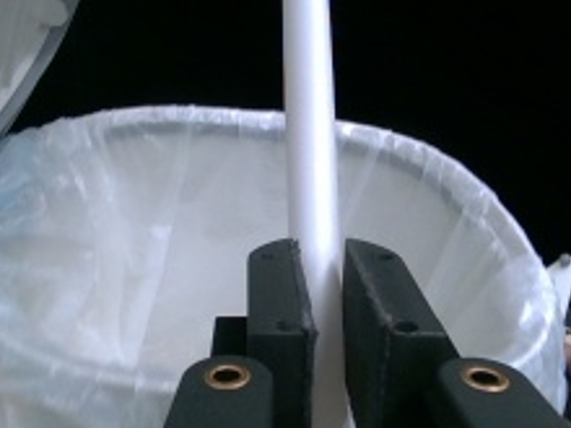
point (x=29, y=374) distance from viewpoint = 14.4 cm.
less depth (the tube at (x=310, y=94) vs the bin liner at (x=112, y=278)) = The tube.
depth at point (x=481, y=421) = 6.2 cm.
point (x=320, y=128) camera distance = 12.7 cm.
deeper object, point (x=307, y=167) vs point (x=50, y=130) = Point (x=50, y=130).
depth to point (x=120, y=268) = 29.4 cm.
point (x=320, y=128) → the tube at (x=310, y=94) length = 1.0 cm.
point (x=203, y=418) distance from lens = 6.3 cm.
